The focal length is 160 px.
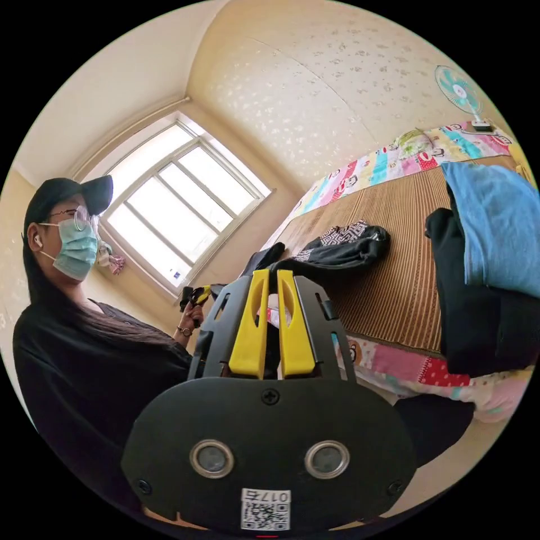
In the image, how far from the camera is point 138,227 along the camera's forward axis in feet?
4.204

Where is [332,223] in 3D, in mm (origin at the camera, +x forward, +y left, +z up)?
(697, -295, 250)

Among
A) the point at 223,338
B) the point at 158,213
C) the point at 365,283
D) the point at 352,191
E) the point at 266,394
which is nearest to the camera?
the point at 266,394

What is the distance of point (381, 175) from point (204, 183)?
174.1cm

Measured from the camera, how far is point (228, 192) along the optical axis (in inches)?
66.92

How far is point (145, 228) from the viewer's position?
4.334ft

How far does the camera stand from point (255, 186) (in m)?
1.767

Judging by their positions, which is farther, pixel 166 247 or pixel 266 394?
pixel 166 247

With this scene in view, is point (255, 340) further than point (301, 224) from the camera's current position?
No

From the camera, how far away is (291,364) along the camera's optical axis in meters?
0.061

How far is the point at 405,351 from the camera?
0.200 meters

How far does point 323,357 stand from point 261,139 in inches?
82.19

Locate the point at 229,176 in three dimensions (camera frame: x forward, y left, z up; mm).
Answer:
(1685, 512, 1226)

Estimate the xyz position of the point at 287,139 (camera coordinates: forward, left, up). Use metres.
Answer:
(1.262, -0.173, 1.394)

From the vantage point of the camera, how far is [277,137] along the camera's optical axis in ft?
4.253

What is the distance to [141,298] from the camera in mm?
1231

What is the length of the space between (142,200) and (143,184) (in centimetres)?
20.2

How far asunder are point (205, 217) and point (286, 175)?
1.080 metres

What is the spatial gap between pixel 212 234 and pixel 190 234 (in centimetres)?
24.0

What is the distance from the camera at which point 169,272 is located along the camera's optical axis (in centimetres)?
144.5

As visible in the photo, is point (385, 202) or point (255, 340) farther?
point (385, 202)

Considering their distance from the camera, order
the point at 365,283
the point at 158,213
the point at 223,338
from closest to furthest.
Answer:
the point at 223,338
the point at 365,283
the point at 158,213

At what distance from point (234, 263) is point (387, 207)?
141.7cm
